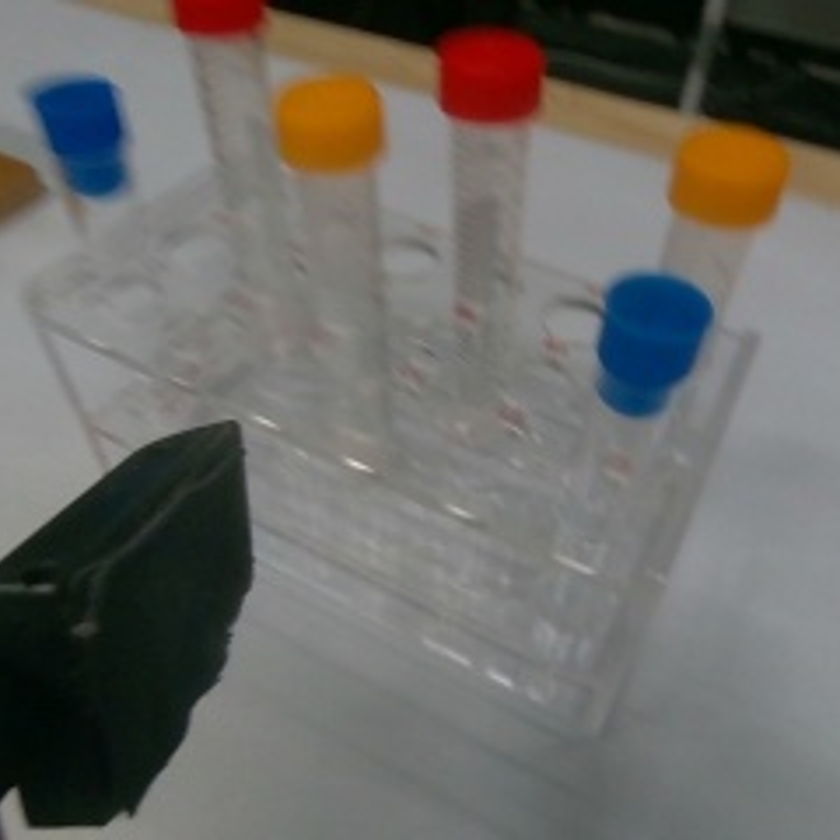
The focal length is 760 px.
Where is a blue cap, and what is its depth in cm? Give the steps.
Location: (656, 306)
Edge pixels: (656, 274), (656, 411)
Size in the image = 411 − 274 = 137 px
True size ≈ 2.1 cm
Distance = focal length × true size ÷ size in the image = 760 × 2.1 ÷ 137 = 11.6 cm
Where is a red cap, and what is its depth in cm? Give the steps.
Location: (491, 61)
Edge pixels: (442, 75), (540, 75)
Size in the image = 540 − 442 = 98 px
True size ≈ 1.8 cm
Distance = focal length × true size ÷ size in the image = 760 × 1.8 ÷ 98 = 14.0 cm
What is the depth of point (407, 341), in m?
0.17
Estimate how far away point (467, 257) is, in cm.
17.5
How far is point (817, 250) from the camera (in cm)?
33.1
